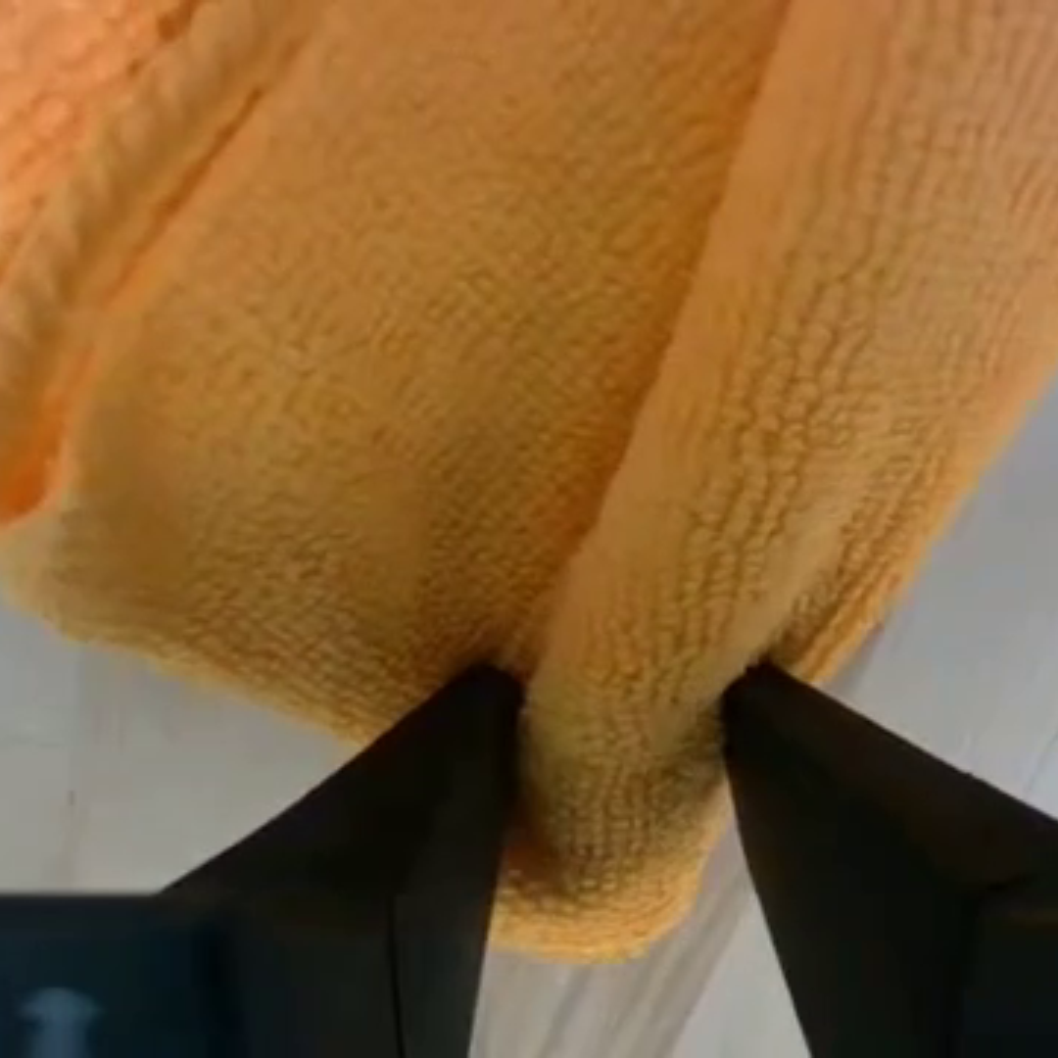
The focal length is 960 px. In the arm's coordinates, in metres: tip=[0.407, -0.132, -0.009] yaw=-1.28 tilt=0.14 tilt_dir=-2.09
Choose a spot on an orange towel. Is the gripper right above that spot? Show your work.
Orange towel: pixel (512, 333)
Where the gripper would land: (604, 705)
Offset right in the image: about -0.012 m
Offset up in the image: about 0.045 m
Image right, in the arm's axes = (cos(yaw), sin(yaw)) = (cos(-1.28), sin(-1.28)) = (0.287, -0.958)
Image up, in the arm's axes = (-sin(yaw), cos(yaw)) = (0.958, 0.287)
Move = offset right * image right + offset up * image up = -0.012 * (0.287, -0.958) + 0.045 * (0.958, 0.287) = (0.040, 0.024) m
New position = tip + move = (0.407, -0.132) + (0.040, 0.024) = (0.447, -0.108) m
Distance to move = sqrt(0.040^2 + 0.024^2) = 0.047 m
Lined up (within 0.02 m)? 0.047 >= 0.02, so no
